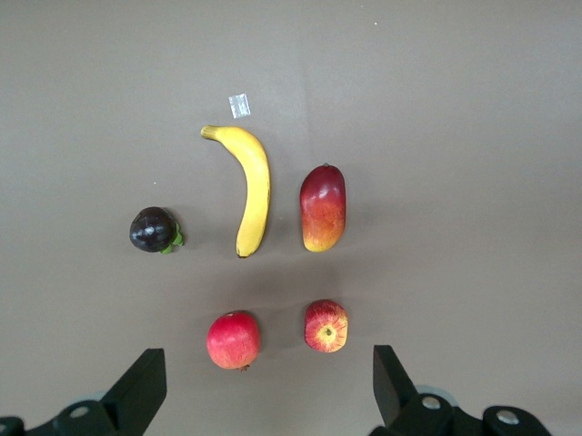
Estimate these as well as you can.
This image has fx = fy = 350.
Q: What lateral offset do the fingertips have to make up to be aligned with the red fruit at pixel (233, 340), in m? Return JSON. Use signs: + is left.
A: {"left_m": 0.074}
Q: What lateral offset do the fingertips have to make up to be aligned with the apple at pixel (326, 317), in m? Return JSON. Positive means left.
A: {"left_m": -0.055}
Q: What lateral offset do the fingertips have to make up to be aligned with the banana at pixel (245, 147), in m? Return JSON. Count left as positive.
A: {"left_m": 0.054}
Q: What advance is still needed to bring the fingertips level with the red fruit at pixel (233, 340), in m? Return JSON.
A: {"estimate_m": 0.312}
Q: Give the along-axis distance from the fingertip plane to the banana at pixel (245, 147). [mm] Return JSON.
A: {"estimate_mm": 316}
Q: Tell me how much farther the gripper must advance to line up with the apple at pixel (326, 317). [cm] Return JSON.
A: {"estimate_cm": 32.1}
